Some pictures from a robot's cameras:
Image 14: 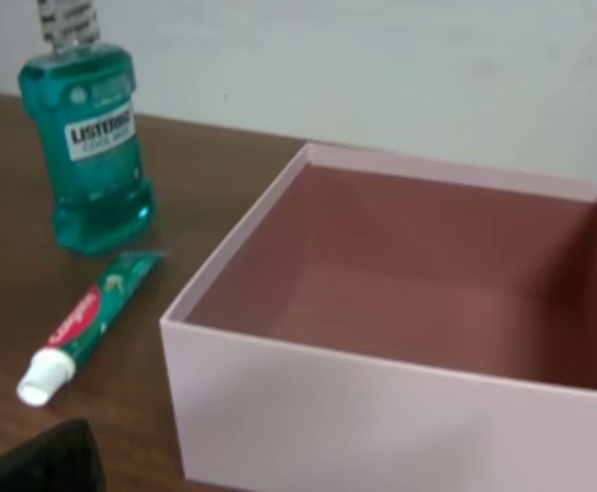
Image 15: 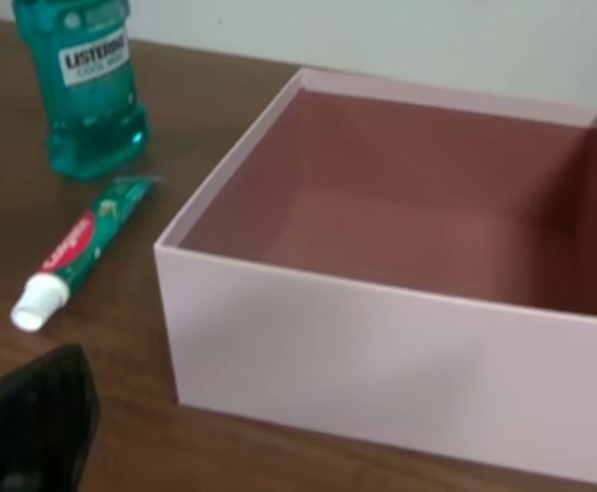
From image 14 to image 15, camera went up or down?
down
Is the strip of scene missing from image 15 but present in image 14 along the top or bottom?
top
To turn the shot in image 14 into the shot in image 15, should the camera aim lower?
yes
